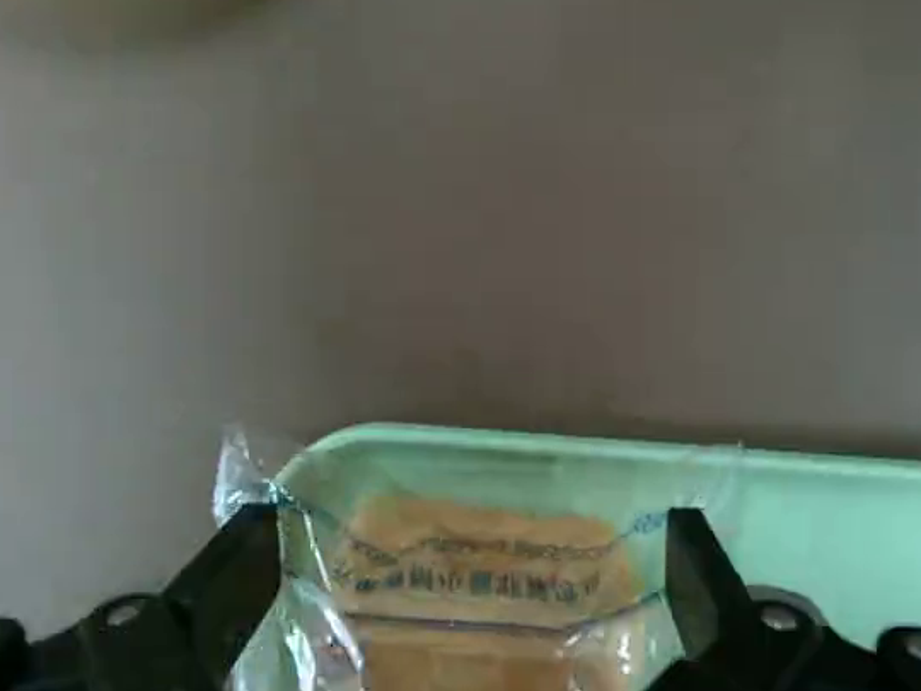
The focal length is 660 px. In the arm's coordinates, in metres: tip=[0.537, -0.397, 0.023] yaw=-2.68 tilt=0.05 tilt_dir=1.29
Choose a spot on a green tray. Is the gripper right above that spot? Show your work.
Green tray: pixel (889, 543)
Spot straight below the gripper: (483, 481)
Offset right in the image ≈ 0.108 m
Offset up in the image ≈ -0.016 m
Image right, in the arm's axes = (cos(yaw), sin(yaw)) = (cos(-2.68), sin(-2.68)) = (-0.895, -0.445)
Image up, in the arm's axes = (-sin(yaw), cos(yaw)) = (0.445, -0.895)
Move = offset right × image right + offset up × image up = 0.108 × (-0.895, -0.445) + (-0.016) × (0.445, -0.895) = (-0.104, -0.034) m
Target = tip + move = (0.537, -0.397) + (-0.104, -0.034) = (0.433, -0.431) m
Distance to move = √((-0.104)² + (-0.034)²) = 0.109 m
Lined up (within 0.02 m)? 0.109 ≥ 0.02, so no
